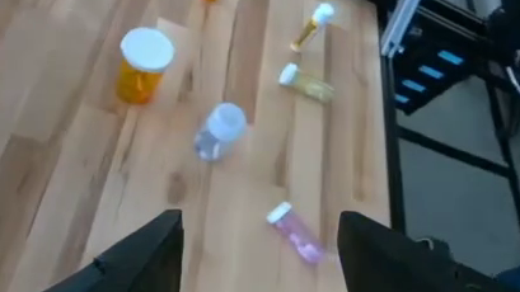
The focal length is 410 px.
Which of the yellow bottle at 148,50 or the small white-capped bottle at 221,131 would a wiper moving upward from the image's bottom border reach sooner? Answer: the small white-capped bottle
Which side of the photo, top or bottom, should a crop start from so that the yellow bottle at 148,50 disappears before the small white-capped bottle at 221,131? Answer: top
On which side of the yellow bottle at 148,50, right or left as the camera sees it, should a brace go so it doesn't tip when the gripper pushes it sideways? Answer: left
